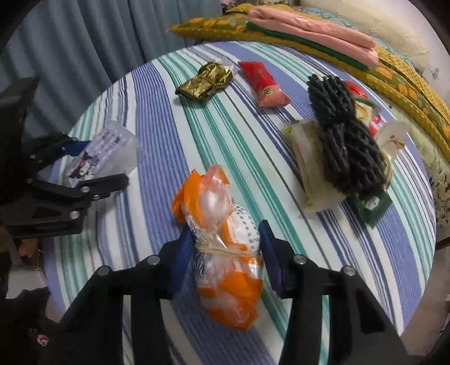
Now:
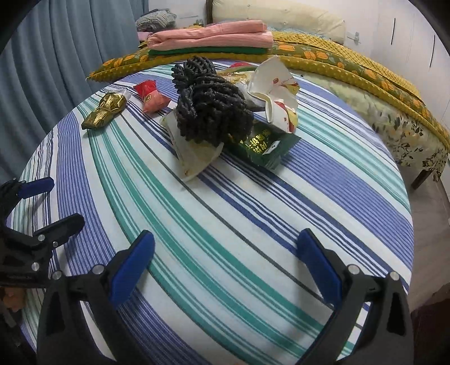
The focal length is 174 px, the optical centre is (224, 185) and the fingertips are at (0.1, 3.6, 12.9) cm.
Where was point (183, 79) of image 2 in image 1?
[329, 104]
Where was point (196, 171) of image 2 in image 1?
[318, 208]
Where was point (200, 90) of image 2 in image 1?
[356, 144]
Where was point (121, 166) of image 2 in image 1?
[234, 164]
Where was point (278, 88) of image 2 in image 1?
[390, 143]
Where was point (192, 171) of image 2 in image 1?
[314, 207]
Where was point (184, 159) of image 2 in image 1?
[313, 193]
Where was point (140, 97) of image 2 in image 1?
[249, 79]
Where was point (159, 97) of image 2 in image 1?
[280, 95]
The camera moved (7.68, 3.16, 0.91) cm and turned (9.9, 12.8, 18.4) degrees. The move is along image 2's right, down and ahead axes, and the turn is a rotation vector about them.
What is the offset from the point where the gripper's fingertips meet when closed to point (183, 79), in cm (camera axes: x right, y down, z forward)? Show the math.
In image 1: (329, 104)
Lens distortion: too large to triangulate
Depth ≈ 13.5 cm
Right of the camera ≈ -3.8 cm
Down from the camera ≈ -9.9 cm
From the fingertips = (right, down, depth) − fingertips = (-3.8, -9.9, 13.5) − (0.1, 3.6, 12.9) = (-3.9, -13.5, 0.6) cm
Would closing now pinch that exact spot? no
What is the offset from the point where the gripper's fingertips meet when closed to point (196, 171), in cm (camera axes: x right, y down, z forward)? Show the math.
In image 1: (318, 208)
Lens distortion: too large to triangulate
Depth ≈ 13.0 cm
Right of the camera = (x − centre x) × depth / focal length = (196 − 224) × 13.0 / 174 = -2.1 cm
Down from the camera = (y − centre y) × depth / focal length = (171 − 185) × 13.0 / 174 = -1.0 cm
From the fingertips = (right, down, depth) − fingertips = (-2.1, -1.0, 13.0) − (0.1, 3.6, 12.9) = (-2.2, -4.6, 0.1) cm
Would closing now pinch that exact spot? no
